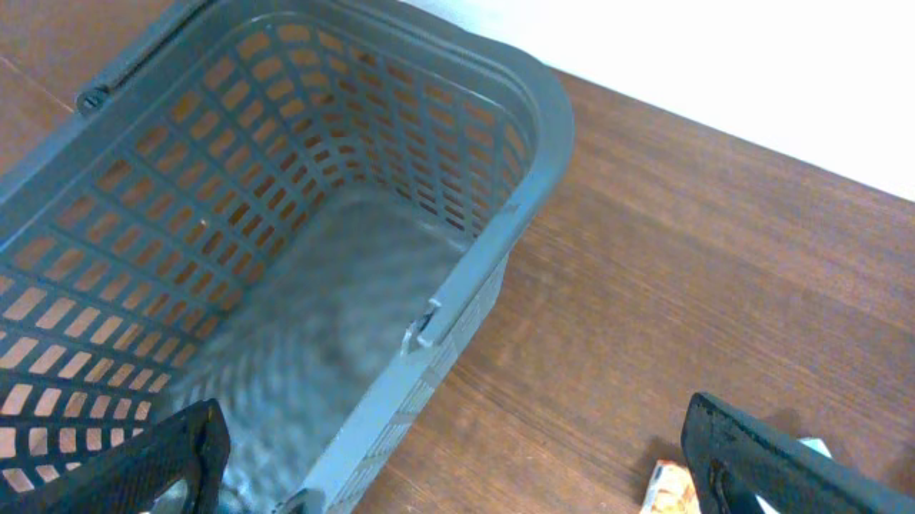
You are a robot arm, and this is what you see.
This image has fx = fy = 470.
### Is the gray basket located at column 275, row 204 beyond where the jaws end up after a 40 in advance along their pointing direction?
a) No
b) Yes
a) No

### Is the tool tip left of the gray basket?
a) Yes
b) No
b) No

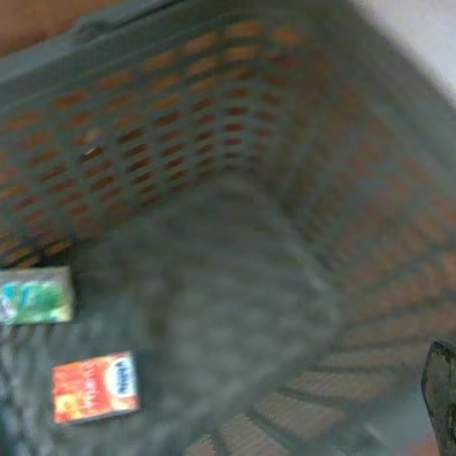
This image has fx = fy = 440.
### Is the gray basket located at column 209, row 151 beyond where the jaws end up after a 19 in advance along their pointing direction?
a) Yes
b) No
b) No

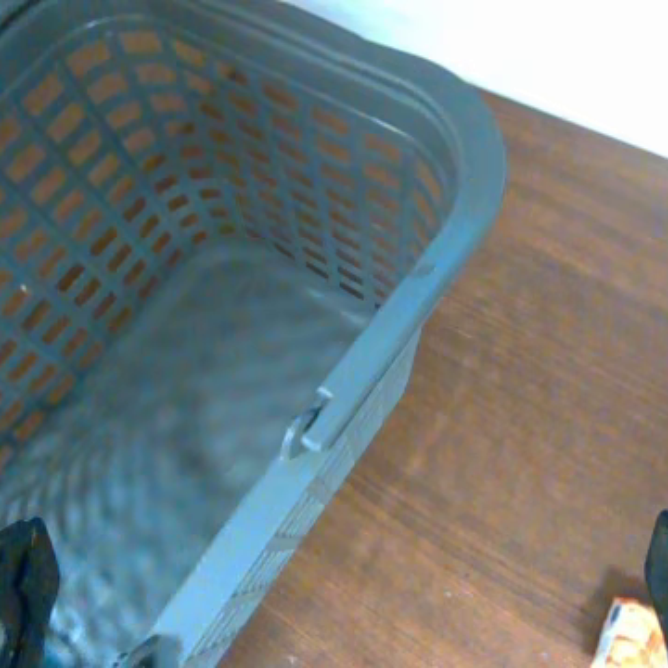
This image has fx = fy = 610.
### Is the gray basket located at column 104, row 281 beyond where the jaws end up after a 7.7 in advance along their pointing direction?
a) No
b) Yes
b) Yes

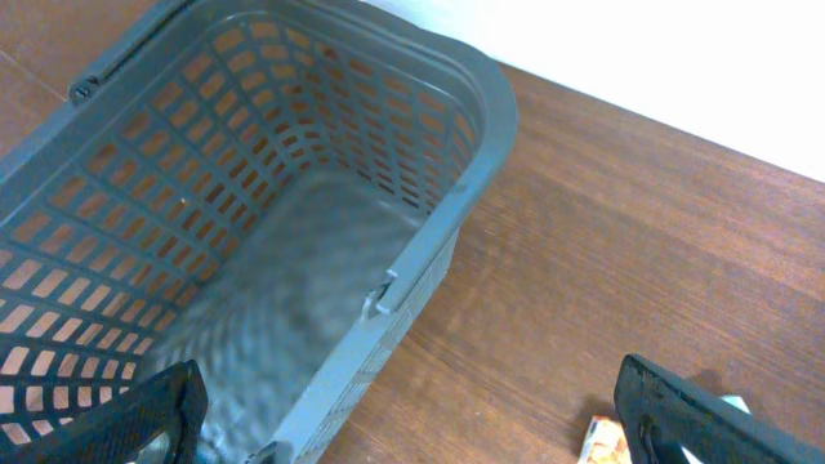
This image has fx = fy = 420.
### Is the gray basket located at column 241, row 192 beyond where the jaws end up after a 19 in advance along their pointing direction?
a) No
b) Yes
a) No

